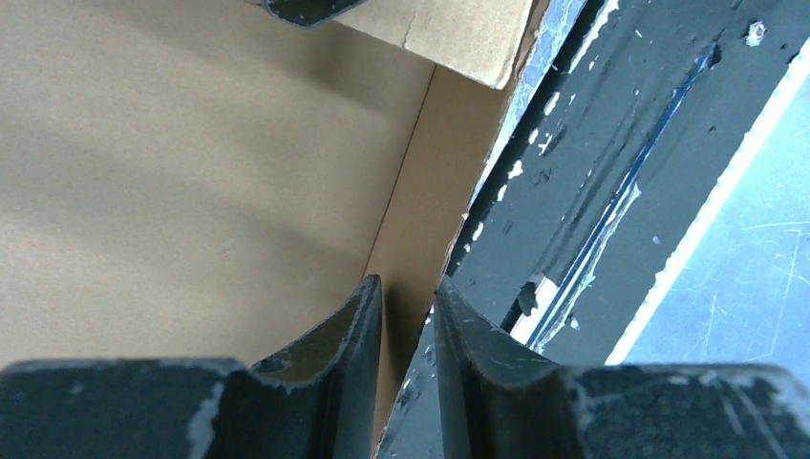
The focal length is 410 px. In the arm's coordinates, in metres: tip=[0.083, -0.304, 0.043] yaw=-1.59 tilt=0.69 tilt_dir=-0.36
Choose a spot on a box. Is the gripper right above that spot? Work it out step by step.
Box: pixel (243, 157)
Where the gripper would land: (406, 282)
Error right in the image ≈ -0.055 m
Error up in the image ≈ 0.044 m
Image right, in the arm's axes = (cos(yaw), sin(yaw)) = (cos(-1.59), sin(-1.59)) = (-0.019, -1.000)
Image up, in the arm's axes = (-sin(yaw), cos(yaw)) = (1.000, -0.019)
Move = error right · image right + error up · image up = -0.055 · (-0.019, -1.000) + 0.044 · (1.000, -0.019) = (0.045, 0.054) m
New position = tip + move = (0.083, -0.304) + (0.045, 0.054) = (0.128, -0.250) m
Distance to move = √(0.045² + 0.054²) = 0.070 m
Lined up (within 0.02 m)? 0.070 ≥ 0.02, so no
